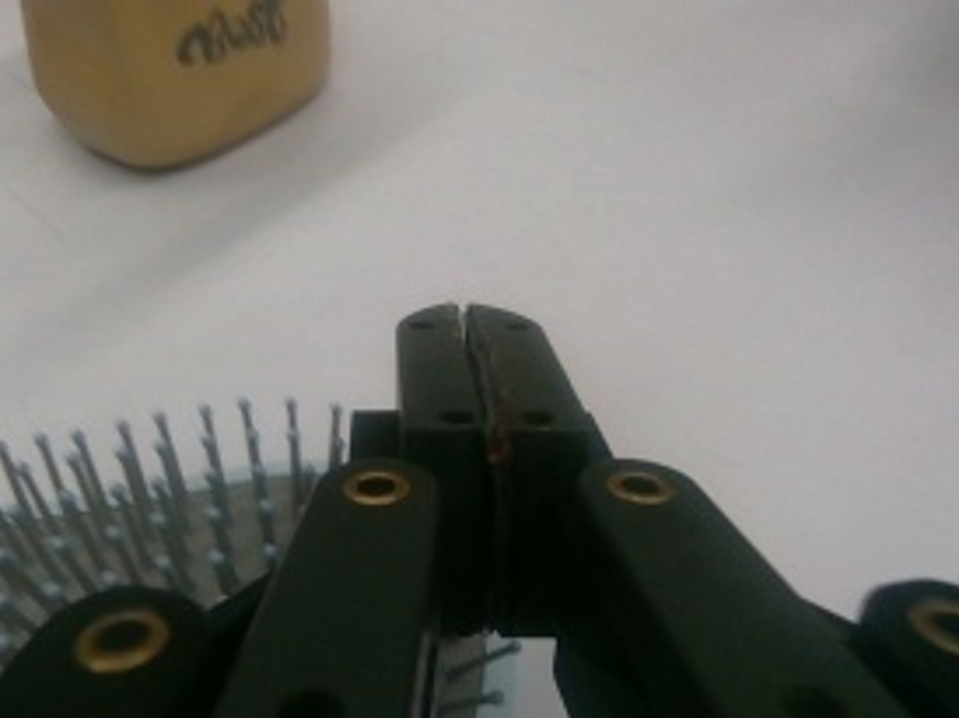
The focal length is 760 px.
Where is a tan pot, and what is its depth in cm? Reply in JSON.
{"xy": [169, 68], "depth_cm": 18.6}
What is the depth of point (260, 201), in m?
0.203
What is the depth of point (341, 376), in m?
0.168
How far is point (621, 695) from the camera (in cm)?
7.0
